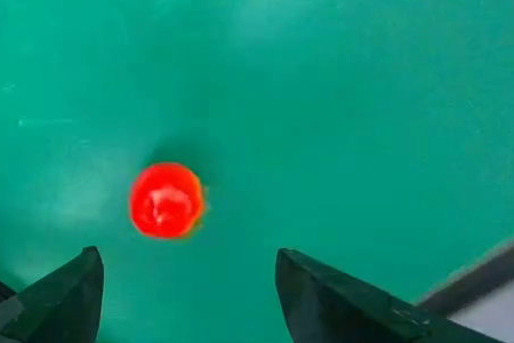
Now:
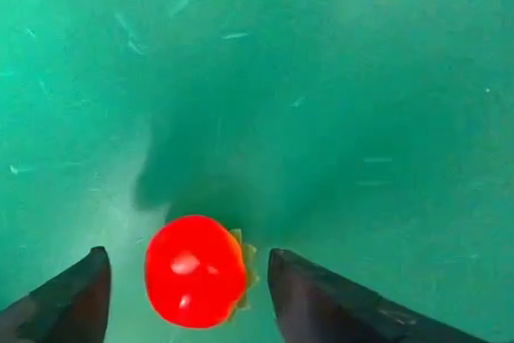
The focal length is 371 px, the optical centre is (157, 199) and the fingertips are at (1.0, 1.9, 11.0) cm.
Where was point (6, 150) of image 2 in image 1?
[16, 106]
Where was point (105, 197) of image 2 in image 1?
[94, 148]
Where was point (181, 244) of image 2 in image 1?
[157, 184]
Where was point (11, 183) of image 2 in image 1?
[15, 134]
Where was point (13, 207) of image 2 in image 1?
[14, 154]
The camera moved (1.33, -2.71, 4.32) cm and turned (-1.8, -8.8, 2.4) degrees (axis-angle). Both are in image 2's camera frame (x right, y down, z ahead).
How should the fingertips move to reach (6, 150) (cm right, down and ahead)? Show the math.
Match in image 1: (16, 106)
Lens distortion: small
Corrected for the turn = (16, 106) rotated by (1.8, 8.8, -2.4) degrees = (73, 103)
Shift in x = 73 − 6 = 67 px
Pixels from centre = 73 − 157 = -84 px
Depth = (focal length × move right − pixels from centre × move ahead) ÷ shift = (371 × 1.33 − (-84) × 4.32) ÷ 67 = (493.43 − (-362.88)) ÷ 67 = 856.31 ÷ 67 = 12.8 cm
Right of the camera = (x − centre x) × depth ÷ focal length = (6 − 157) × 12.8 ÷ 371 = -5.2 cm
Down from the camera = (y − centre y) × depth ÷ focal length = (150 − 199) × 12.8 ÷ 371 = -1.7 cm
From the fingertips = (right, down, depth) − fingertips = (-5.2, -1.7, 12.8) − (1.0, 1.9, 11.0) = (-6.2, -3.6, 1.8) cm
If I closed now, would that point be between the fingertips? no
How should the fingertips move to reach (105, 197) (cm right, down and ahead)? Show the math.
Match in image 1: (94, 148)
Lens distortion: small
Corrected for the turn = (94, 148) rotated by (1.8, 8.8, -2.4) degrees = (149, 138)
Shift in y = 138 − 197 = -59 px
Pixels from centre = 138 − 199 = -61 px
Depth = (focal length × move down − pixels from centre × move ahead) ÷ shift = (371 × (-2.71) − (-61) × 4.32) ÷ (-59) = (-1005.41 − (-263.52)) ÷ (-59) = -741.89 ÷ (-59) = 12.6 cm
Right of the camera = (x − centre x) × depth ÷ focal length = (105 − 157) × 12.6 ÷ 371 = -1.8 cm
Down from the camera = (y − centre y) × depth ÷ focal length = (197 − 199) × 12.6 ÷ 371 = -0.1 cm
From the fingertips = (right, down, depth) − fingertips = (-1.8, -0.1, 12.6) − (1.0, 1.9, 11.0) = (-2.8, -2.0, 1.6) cm
If I closed now, would that point be between the fingertips? no
